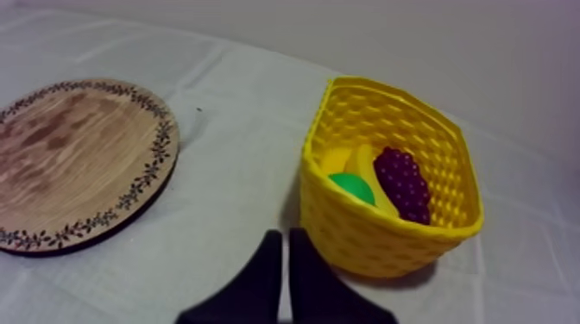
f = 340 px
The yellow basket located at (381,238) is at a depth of 25.6 cm.
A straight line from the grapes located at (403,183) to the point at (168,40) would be 51.2 cm long.
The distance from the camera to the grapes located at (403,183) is 37.2 cm.
